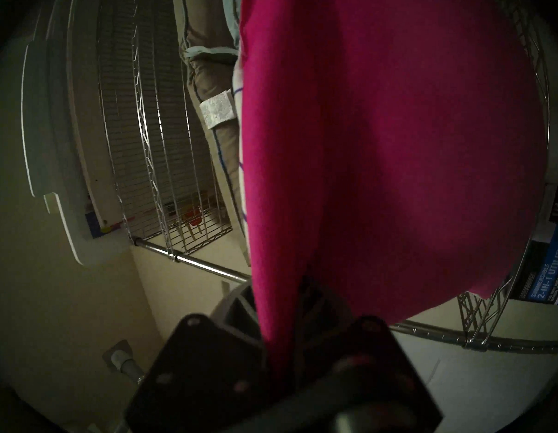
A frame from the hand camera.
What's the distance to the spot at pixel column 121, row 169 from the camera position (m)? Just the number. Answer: 0.694
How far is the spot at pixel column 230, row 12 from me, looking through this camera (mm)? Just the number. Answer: 337
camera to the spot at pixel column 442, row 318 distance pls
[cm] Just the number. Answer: 79.9
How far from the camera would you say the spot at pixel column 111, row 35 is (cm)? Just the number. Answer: 55.4
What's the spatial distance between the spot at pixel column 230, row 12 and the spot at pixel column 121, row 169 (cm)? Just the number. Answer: 59.8
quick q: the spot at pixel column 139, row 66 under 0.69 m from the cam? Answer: Yep
